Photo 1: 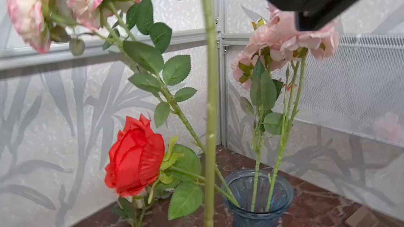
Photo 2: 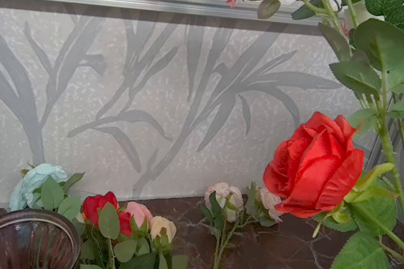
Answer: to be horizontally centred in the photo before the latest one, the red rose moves right.
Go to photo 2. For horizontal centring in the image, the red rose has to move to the left.
